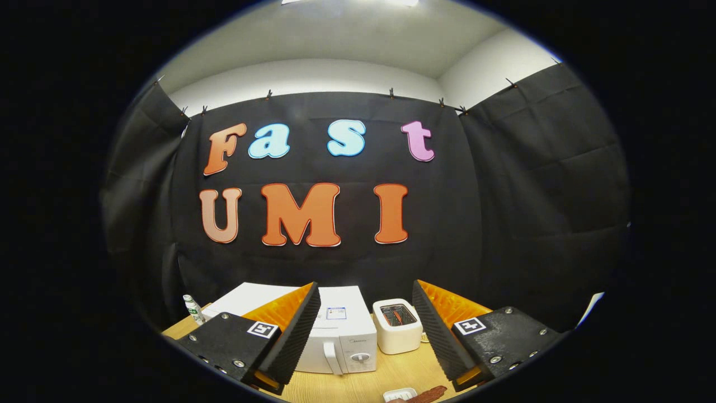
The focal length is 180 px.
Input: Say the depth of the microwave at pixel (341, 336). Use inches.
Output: 9.7 in
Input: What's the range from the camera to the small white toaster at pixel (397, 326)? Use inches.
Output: 14.2 in
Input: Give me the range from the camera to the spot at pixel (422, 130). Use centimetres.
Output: 88.1 cm
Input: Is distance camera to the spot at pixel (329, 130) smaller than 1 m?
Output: Yes
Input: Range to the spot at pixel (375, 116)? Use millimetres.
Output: 849 mm
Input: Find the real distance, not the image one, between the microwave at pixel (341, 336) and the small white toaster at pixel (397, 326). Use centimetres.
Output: 18.5 cm
